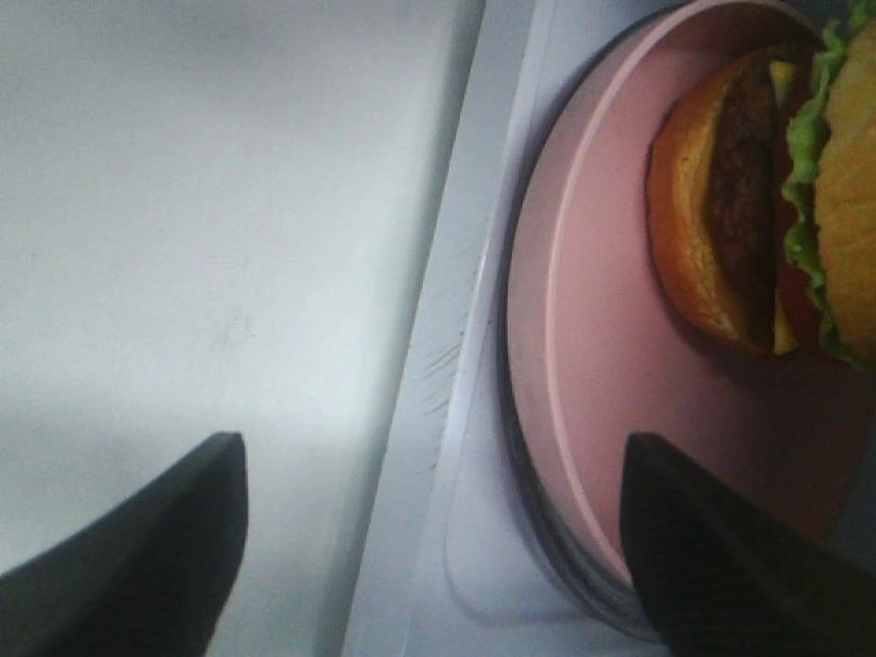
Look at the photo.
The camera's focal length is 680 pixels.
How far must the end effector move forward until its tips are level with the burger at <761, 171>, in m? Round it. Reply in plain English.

To be level with the burger at <761, 171>, the gripper must still advance 0.10 m.

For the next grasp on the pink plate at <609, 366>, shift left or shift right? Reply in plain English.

The pink plate at <609, 366> lies to the gripper's right.

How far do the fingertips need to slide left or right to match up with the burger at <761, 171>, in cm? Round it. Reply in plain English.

The side-to-side move that centers the gripper on the burger at <761, 171> is 10 cm right.

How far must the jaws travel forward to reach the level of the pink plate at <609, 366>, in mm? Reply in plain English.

Moving straight along its axis, the tool tip reaches the level of the pink plate at <609, 366> after 103 mm.

